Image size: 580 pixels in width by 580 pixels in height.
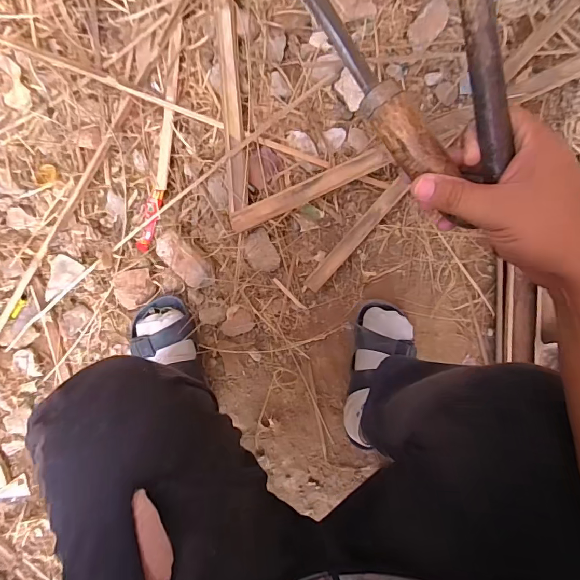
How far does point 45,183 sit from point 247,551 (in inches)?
26.14

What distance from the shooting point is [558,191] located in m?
0.257

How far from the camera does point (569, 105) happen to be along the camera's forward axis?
0.725 metres

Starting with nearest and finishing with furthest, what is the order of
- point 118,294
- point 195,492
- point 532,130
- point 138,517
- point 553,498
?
point 532,130 < point 138,517 < point 195,492 < point 553,498 < point 118,294

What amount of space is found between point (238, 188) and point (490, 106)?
1.502 feet

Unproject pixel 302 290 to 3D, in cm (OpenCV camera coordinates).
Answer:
(2.2, 0.1, 74.1)

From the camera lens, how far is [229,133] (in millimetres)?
655

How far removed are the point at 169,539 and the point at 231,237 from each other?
475 mm

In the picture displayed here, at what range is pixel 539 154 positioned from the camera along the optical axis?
0.257m

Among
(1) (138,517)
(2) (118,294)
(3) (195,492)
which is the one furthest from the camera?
(2) (118,294)

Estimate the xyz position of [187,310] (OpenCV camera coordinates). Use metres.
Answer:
(-0.180, 0.036, 0.712)

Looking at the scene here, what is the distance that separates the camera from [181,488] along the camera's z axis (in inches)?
12.49

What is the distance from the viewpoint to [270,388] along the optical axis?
2.519ft

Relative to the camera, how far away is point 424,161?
28.5 cm

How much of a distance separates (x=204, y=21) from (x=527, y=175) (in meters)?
0.625

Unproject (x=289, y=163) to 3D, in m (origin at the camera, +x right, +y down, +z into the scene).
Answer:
(0.000, -0.216, 0.696)

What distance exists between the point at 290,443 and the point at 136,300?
39.2 centimetres

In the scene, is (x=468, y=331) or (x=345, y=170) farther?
(x=468, y=331)

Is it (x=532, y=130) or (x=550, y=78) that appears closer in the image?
(x=532, y=130)

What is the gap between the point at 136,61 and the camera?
681 mm

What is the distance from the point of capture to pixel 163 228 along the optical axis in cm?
70.0

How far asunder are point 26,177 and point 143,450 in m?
0.609
